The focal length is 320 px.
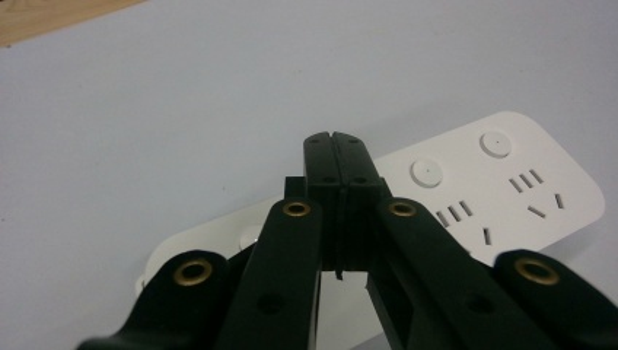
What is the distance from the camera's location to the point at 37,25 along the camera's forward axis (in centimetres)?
26.1

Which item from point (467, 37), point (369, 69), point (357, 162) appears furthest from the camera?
point (467, 37)

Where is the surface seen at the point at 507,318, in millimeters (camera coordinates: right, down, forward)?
(31, 22, 49)

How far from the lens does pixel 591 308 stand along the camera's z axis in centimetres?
5.3

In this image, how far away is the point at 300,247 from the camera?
66mm

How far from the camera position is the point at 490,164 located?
0.156 meters

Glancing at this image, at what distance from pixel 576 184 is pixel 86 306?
24.1 cm

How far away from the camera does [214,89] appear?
8.74 inches

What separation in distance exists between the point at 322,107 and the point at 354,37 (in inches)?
3.22

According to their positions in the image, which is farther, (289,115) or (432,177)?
(289,115)

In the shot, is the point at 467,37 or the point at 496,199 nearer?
the point at 496,199

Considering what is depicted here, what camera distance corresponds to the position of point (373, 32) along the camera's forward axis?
259mm

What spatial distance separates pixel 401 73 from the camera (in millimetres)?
234

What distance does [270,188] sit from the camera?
18.1 cm

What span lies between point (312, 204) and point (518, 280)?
0.045m

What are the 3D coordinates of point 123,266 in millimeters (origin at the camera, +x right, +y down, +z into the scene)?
(-93, 46, 158)

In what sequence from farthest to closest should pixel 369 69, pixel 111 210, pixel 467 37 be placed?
pixel 467 37
pixel 369 69
pixel 111 210

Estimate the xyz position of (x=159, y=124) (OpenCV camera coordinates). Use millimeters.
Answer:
(-96, -32, 205)

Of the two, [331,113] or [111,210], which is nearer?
[111,210]

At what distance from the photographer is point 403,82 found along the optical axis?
229 mm

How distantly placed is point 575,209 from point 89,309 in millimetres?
231

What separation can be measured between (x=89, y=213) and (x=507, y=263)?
0.636 feet

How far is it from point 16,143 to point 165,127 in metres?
0.091
